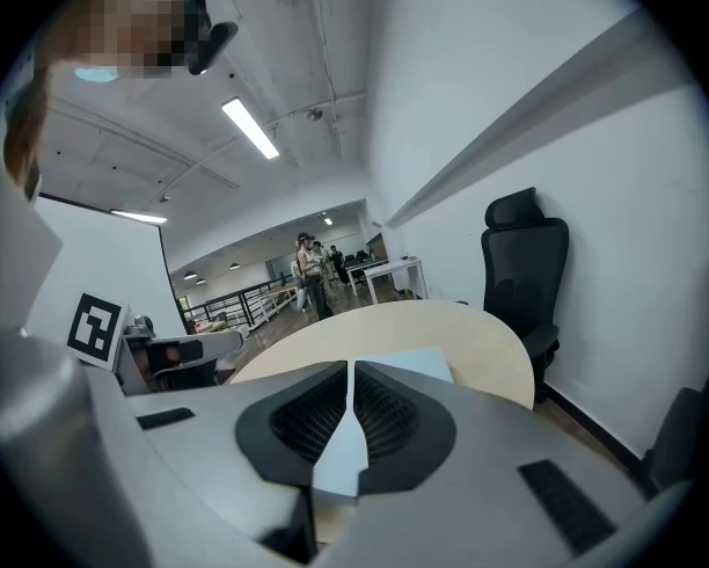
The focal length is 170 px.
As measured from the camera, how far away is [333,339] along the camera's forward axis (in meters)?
0.743

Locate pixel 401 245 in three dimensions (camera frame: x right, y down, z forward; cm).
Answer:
(86.3, -71.0, 312.4)

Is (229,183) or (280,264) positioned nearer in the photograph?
(229,183)

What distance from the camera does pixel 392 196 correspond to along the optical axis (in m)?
2.263

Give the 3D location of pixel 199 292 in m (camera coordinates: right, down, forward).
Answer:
(-4.926, 0.322, 4.514)

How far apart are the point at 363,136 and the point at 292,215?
2.072 metres

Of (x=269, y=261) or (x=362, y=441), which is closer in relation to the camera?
(x=362, y=441)

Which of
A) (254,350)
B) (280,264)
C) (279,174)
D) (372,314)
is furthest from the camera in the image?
(280,264)

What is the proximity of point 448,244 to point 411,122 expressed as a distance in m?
1.110

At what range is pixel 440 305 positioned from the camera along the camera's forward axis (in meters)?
0.767

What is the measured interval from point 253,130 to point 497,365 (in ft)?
8.974

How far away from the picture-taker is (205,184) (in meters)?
2.842

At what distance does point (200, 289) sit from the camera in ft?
14.779

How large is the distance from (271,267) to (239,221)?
62.32 inches

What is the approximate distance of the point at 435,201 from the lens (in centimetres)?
150.4

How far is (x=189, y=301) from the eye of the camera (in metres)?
4.509

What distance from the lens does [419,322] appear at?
0.669 metres

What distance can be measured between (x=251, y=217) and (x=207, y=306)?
9.846 ft

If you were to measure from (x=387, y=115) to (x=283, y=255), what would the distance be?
414.0 cm

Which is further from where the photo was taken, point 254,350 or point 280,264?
point 280,264

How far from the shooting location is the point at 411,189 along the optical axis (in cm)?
158.9

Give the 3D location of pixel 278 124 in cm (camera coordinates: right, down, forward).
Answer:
(-106.7, -225.5, 182.7)

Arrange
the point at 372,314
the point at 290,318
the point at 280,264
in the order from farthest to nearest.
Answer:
the point at 280,264, the point at 290,318, the point at 372,314
